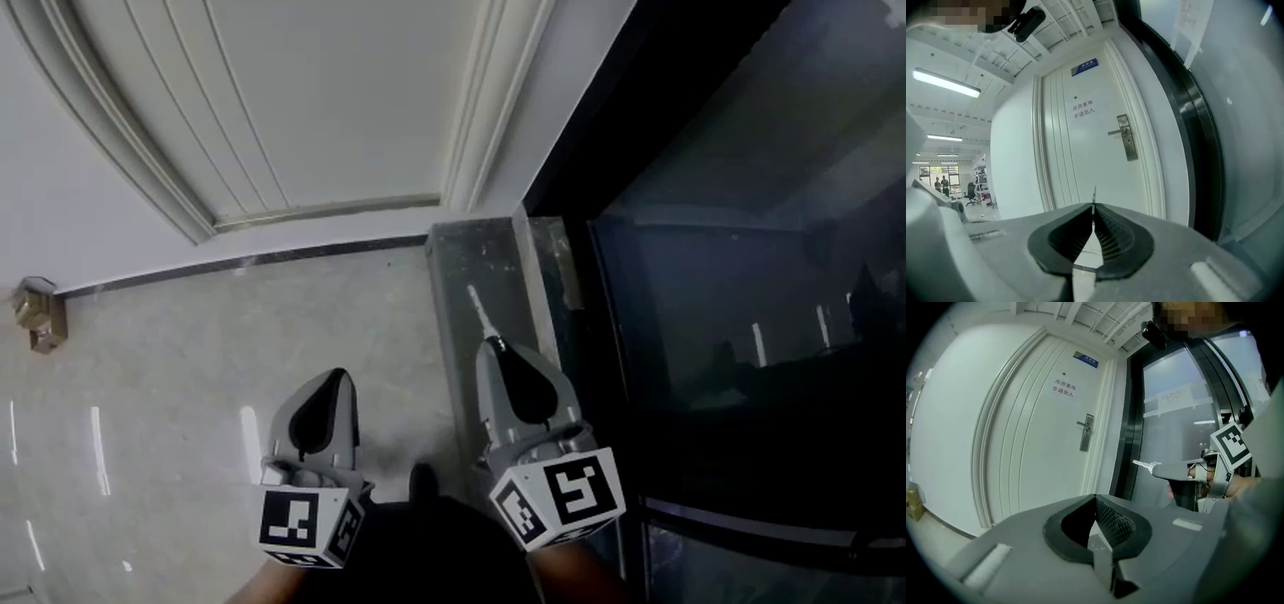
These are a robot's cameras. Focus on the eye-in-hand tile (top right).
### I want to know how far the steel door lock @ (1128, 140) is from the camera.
From the lens, the steel door lock @ (1128, 140) is about 66.9cm away.

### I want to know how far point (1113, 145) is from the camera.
From the lens, point (1113, 145) is about 70.8cm away.

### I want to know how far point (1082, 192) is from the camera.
From the lens, point (1082, 192) is about 76.2cm away.

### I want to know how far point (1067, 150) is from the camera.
From the lens, point (1067, 150) is about 82.8cm away.

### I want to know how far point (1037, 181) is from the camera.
From the lens, point (1037, 181) is about 85.5cm away.

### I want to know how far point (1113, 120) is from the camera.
From the lens, point (1113, 120) is about 71.6cm away.

